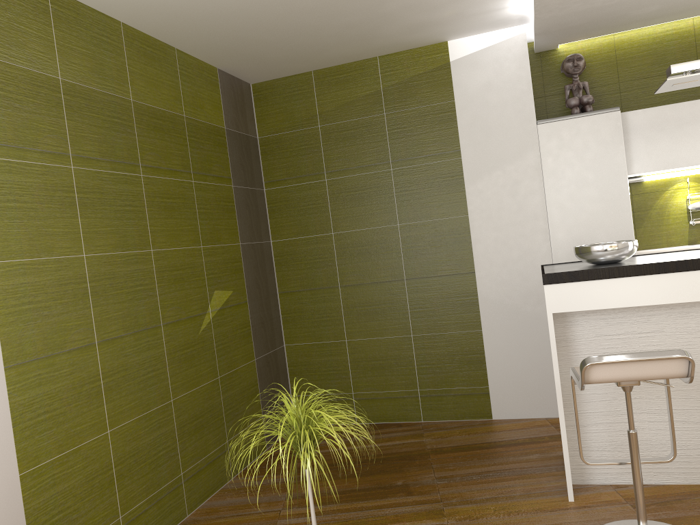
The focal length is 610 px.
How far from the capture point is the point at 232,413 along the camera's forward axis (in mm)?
3962

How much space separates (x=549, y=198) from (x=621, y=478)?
1.90 m

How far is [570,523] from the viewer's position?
278 centimetres

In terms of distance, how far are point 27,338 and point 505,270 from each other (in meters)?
3.06

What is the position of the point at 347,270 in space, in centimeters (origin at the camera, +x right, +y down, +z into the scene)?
(-2, 6, 467)

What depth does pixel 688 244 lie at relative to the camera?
439cm

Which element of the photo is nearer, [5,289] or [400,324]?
[5,289]

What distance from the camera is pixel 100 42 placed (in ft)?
10.2

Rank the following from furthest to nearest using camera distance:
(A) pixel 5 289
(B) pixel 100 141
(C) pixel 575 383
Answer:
(B) pixel 100 141
(C) pixel 575 383
(A) pixel 5 289

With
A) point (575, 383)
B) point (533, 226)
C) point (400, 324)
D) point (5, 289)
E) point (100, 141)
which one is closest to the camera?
point (5, 289)

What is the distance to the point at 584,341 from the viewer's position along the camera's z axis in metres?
3.12

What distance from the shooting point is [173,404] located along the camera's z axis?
11.1 feet

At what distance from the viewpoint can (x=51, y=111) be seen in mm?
2743

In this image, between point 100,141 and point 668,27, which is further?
point 668,27

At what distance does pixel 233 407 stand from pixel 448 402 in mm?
1589

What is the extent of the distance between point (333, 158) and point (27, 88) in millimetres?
2386

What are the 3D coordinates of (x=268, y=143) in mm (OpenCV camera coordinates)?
(-646, -943, 4792)

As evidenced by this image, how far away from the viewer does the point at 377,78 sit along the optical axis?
14.8 feet

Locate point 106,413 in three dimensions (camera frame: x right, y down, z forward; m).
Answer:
(-1.15, 0.71, 2.87)

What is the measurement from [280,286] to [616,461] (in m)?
2.85

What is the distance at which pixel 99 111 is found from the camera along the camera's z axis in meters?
3.05

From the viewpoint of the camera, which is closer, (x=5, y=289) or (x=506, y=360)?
(x=5, y=289)

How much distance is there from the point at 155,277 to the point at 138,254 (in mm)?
182
